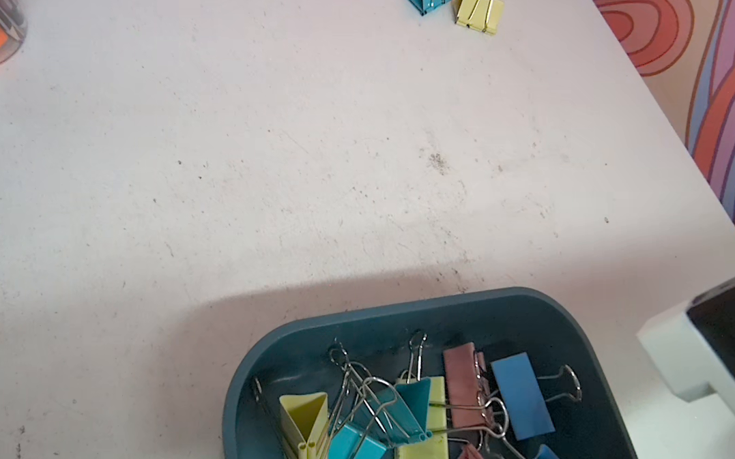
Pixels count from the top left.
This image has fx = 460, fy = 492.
Operator: Is the gap between the camera and the spot at pixel <209, 181> smaller than 74 cm?
Robot: Yes
Operator: Looking at this photo, what's the depth of the spot at pixel <430, 343>?
Robot: About 32.1 cm
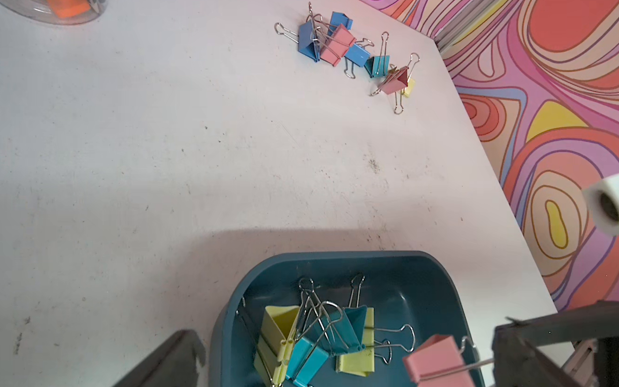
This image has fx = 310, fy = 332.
Operator: Is the gap between the camera and the spot at pixel <81, 377> smaller than 36 cm?
Robot: Yes
Operator: Looking at this photo, what's the depth of the spot at pixel <602, 16>?
Robot: About 53.4 cm
